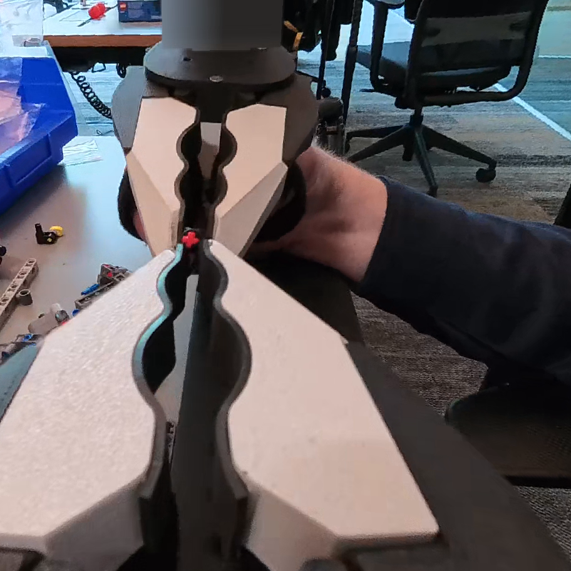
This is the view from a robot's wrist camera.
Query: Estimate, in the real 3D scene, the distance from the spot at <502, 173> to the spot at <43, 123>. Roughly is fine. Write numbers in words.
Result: two hundred twenty-five centimetres
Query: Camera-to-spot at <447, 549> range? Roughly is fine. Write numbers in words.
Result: seven centimetres
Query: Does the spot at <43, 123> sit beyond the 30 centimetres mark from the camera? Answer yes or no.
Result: yes
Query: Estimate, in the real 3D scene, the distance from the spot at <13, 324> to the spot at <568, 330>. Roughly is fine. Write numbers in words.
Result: thirty-seven centimetres
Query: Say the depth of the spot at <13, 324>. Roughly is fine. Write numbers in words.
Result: thirty centimetres
